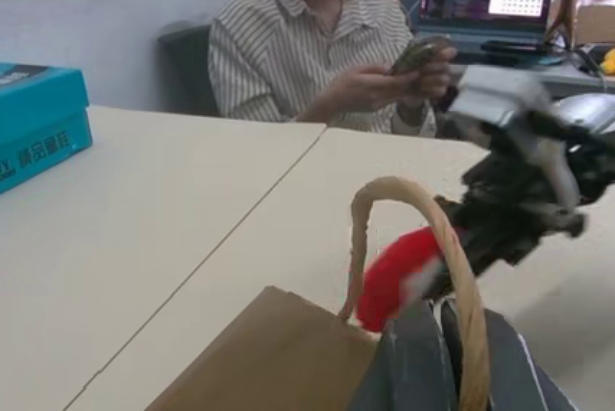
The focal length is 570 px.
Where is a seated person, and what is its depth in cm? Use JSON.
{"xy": [334, 42], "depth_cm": 97.0}
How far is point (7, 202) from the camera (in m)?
0.581
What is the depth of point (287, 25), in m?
0.940
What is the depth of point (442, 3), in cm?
123.0
